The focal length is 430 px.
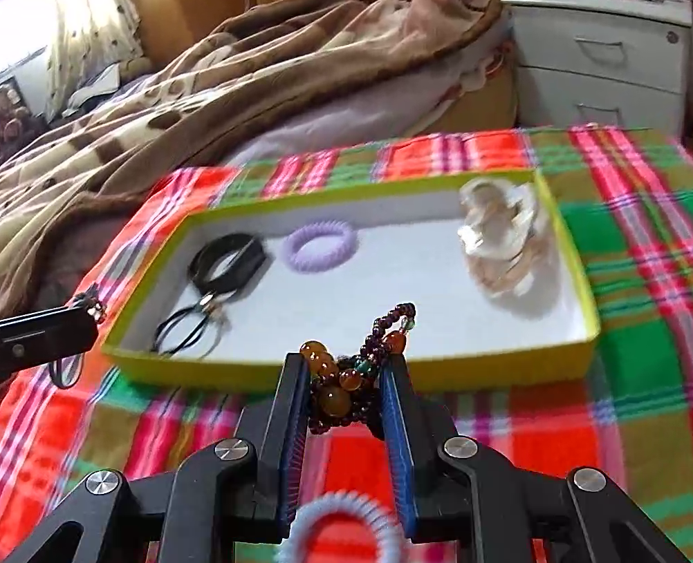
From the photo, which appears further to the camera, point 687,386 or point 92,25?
point 92,25

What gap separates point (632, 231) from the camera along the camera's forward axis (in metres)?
0.245

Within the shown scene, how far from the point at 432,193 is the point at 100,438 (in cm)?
27.8

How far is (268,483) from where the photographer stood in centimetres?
7.0

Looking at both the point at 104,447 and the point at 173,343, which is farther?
the point at 173,343

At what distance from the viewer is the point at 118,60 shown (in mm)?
2044

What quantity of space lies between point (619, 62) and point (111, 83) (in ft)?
7.741

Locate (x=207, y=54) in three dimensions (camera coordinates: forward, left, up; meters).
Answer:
(1.204, 0.456, 0.741)

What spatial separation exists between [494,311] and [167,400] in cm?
19.9

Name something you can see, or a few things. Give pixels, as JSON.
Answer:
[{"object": "beaded bracelet", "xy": [344, 385]}]

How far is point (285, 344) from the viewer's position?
0.249 meters

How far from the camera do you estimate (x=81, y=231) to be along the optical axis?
0.490m

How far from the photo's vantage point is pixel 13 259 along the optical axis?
0.577 m

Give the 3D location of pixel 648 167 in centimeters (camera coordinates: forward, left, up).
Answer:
(28.8, -26.0, 9.4)

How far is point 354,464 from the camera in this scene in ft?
0.607

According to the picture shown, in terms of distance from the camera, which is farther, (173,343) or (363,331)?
(173,343)

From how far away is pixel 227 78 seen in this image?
0.981 meters

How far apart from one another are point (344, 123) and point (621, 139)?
1.333 ft
